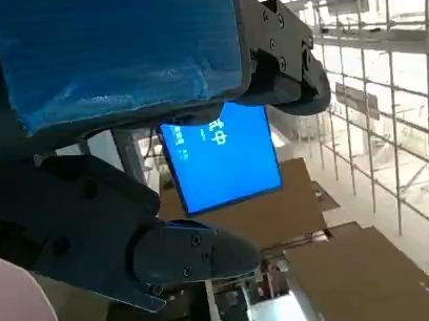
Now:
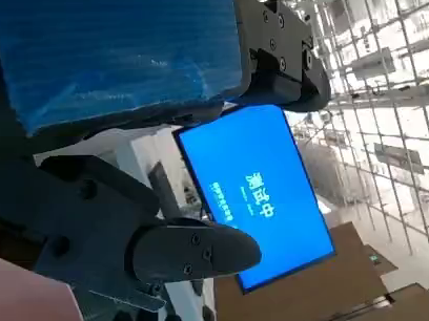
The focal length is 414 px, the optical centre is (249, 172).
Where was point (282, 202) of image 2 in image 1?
[236, 133]
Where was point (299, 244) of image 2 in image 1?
[248, 176]
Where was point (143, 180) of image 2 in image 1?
hidden
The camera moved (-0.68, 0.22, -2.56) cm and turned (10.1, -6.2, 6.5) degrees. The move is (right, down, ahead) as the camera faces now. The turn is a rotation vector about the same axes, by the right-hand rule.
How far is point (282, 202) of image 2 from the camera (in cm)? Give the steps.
Match in image 1: (236, 133)
Lens distortion: small
Without the rotation = (236, 133) rotated by (-10.1, 6.2, -6.5) degrees = (281, 205)
Parallax in y = 205 - 202 = 3 px, too small to triangulate
Depth ≈ 131.9 cm
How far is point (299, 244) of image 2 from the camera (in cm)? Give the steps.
Match in image 1: (248, 176)
Lens distortion: small
Without the rotation = (248, 176) rotated by (-10.1, 6.2, -6.5) degrees = (298, 248)
Parallax in y = 248 - 244 = 4 px, too small to triangulate
Depth ≈ 132.8 cm
